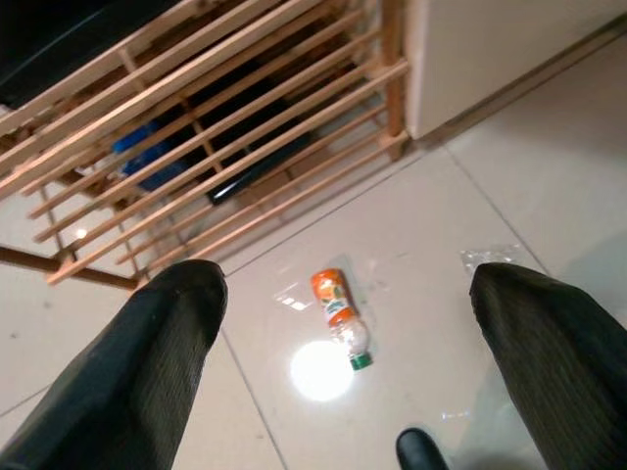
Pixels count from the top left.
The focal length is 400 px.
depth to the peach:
Not in this picture
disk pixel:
Not in the image
the surface at x=525, y=322 → the small orange-labelled bottle located at x=338, y=315 length:
0.63 m
